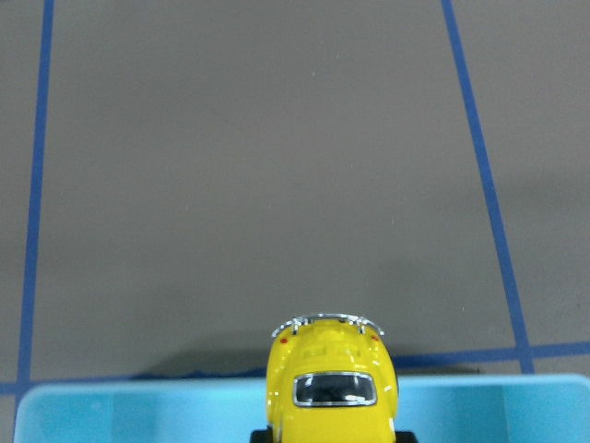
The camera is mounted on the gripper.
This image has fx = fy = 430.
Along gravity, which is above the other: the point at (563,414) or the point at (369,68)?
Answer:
point at (563,414)
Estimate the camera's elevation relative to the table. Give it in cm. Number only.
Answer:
34.2
